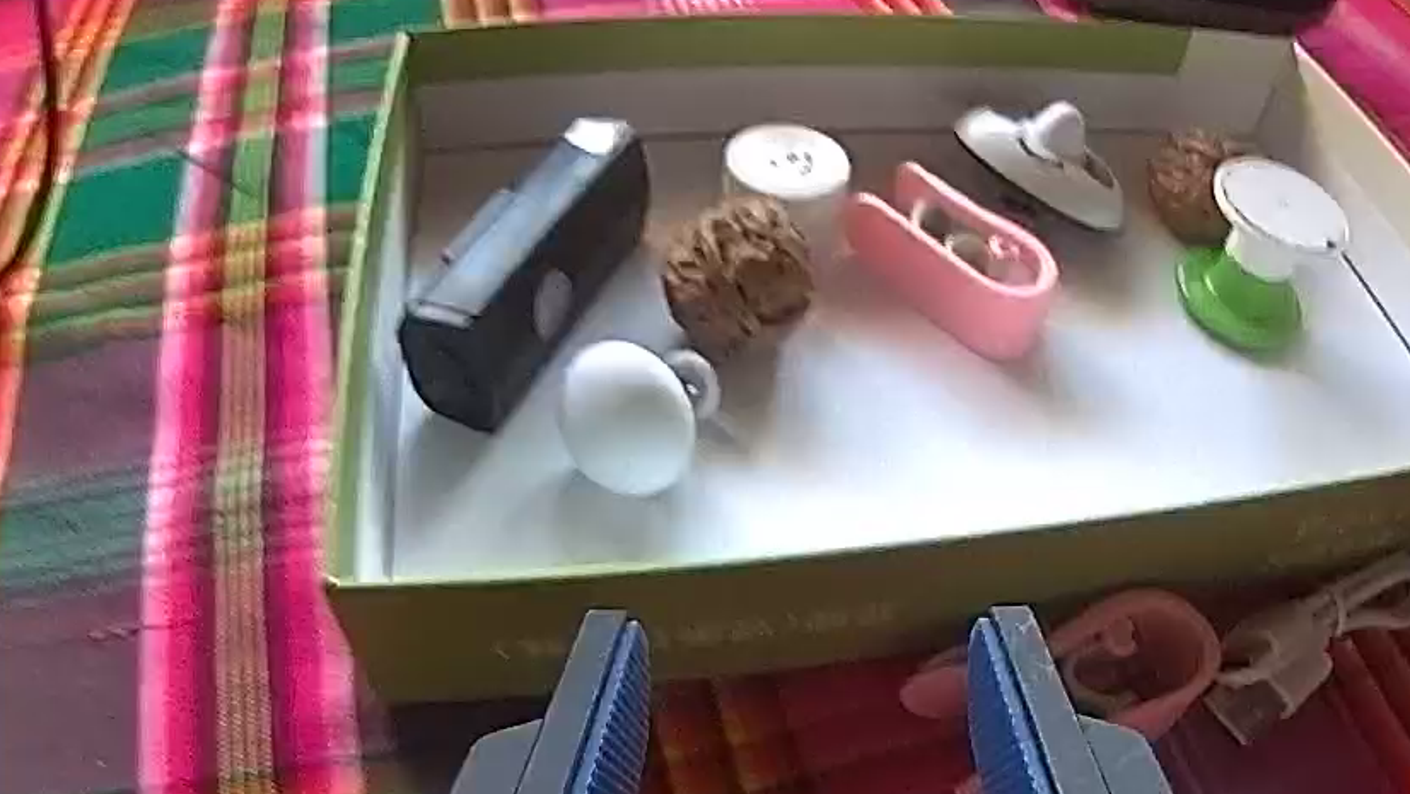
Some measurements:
**If the brown ball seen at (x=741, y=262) slides left in the image, does the sideways gap between it and the pink clip get smaller?**
No

**If this shot were printed on clear film and looked at from the front, would the pink clip appear on the right or left of the brown ball?**
Right

